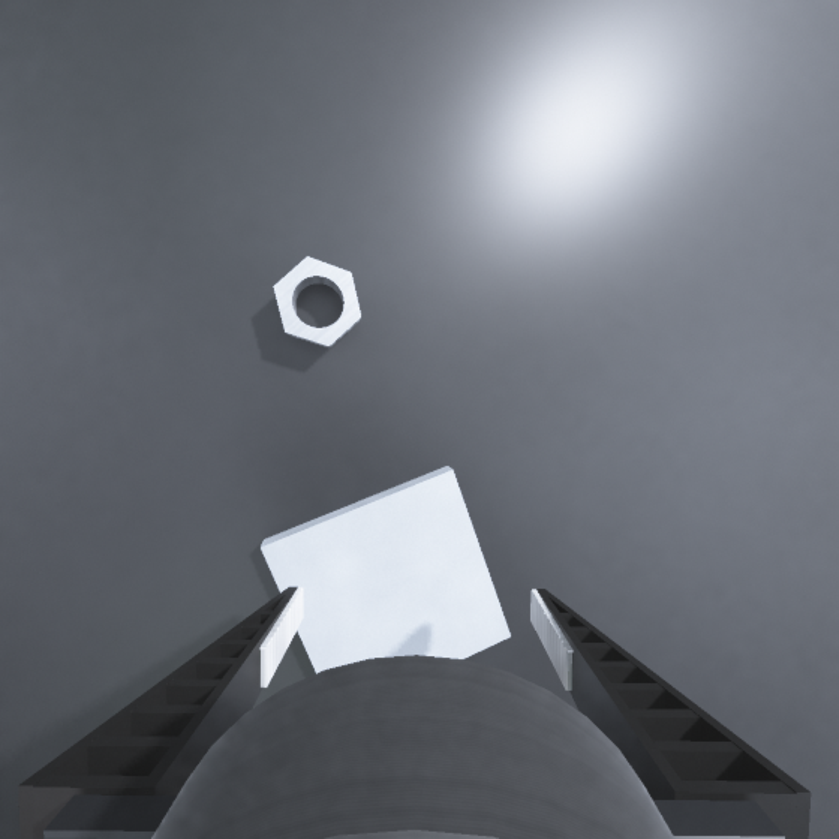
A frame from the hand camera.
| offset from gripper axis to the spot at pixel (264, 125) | 52 mm left, then 155 mm up |
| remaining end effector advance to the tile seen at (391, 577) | 33 mm |
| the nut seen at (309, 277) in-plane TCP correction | 36 mm left, then 102 mm up |
